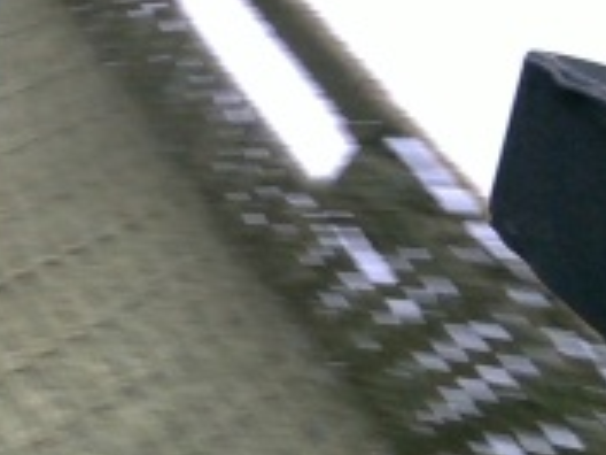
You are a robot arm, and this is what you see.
How much distance lies between the spot at (483, 60) and the spot at (87, 367), point to point? Report lengths in mm.
Answer: Straight-line distance, the spot at (483, 60) to the spot at (87, 367): 256 mm.
Of the spot at (418, 229) and the spot at (308, 342), which has the smaller depth?
Answer: Weighing the spot at (418, 229) against the spot at (308, 342) for camera distance, the nearer is the spot at (418, 229).
Depth estimate for the spot at (32, 184), please. Report lengths in mm.
Answer: The spot at (32, 184) is at a depth of 258 mm.
please estimate depth for the spot at (98, 270)
Report lengths in mm.
Answer: The range from the camera to the spot at (98, 270) is 253 mm.
